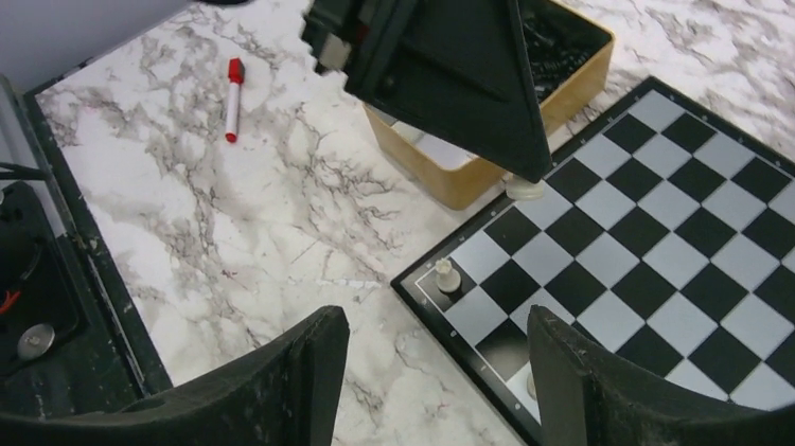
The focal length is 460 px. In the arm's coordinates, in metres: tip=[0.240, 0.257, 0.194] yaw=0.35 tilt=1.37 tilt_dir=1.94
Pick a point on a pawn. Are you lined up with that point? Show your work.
Pawn: pixel (447, 274)
Where the gripper would land if it went straight down: (476, 413)
Offset right in the picture ≈ -0.016 m
Offset up in the picture ≈ 0.089 m
Picture right, in the arm's axes = (cos(yaw), sin(yaw)) = (cos(0.35), sin(0.35)) = (0.939, 0.343)
Picture up, in the arm's axes = (-sin(yaw), cos(yaw)) = (-0.343, 0.939)
Move = offset right × picture right + offset up × picture up = -0.016 × (0.939, 0.343) + 0.089 × (-0.343, 0.939) = (-0.046, 0.078) m
Target = tip + move = (0.240, 0.257) + (-0.046, 0.078) = (0.194, 0.335) m
Length of the move = √((-0.046)² + 0.078²) = 0.091 m
Lined up (within 0.02 m)? 0.091 ≥ 0.02, so no
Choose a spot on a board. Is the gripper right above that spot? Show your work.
Board: pixel (688, 246)
Where the gripper would land if it went straight down: (476, 413)
Offset right in the picture ≈ 0.152 m
Offset up in the picture ≈ 0.104 m
Picture right, in the arm's axes = (cos(yaw), sin(yaw)) = (cos(0.35), sin(0.35)) = (0.939, 0.343)
Picture up, in the arm's axes = (-sin(yaw), cos(yaw)) = (-0.343, 0.939)
Move = offset right × picture right + offset up × picture up = 0.152 × (0.939, 0.343) + 0.104 × (-0.343, 0.939) = (0.107, 0.150) m
Target = tip + move = (0.240, 0.257) + (0.107, 0.150) = (0.347, 0.407) m
Length of the move = √(0.107² + 0.150²) = 0.184 m
Lined up (within 0.02 m)? 0.184 ≥ 0.02, so no
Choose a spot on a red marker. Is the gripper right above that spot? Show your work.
Red marker: pixel (235, 68)
Where the gripper would land if it went straight down: (476, 413)
Offset right in the picture ≈ -0.237 m
Offset up in the picture ≈ 0.344 m
Picture right, in the arm's axes = (cos(yaw), sin(yaw)) = (cos(0.35), sin(0.35)) = (0.939, 0.343)
Picture up, in the arm's axes = (-sin(yaw), cos(yaw)) = (-0.343, 0.939)
Move = offset right × picture right + offset up × picture up = -0.237 × (0.939, 0.343) + 0.344 × (-0.343, 0.939) = (-0.341, 0.242) m
Target = tip + move = (0.240, 0.257) + (-0.341, 0.242) = (-0.101, 0.499) m
Length of the move = √((-0.341)² + 0.242²) = 0.418 m
Lined up (within 0.02 m)? 0.418 ≥ 0.02, so no
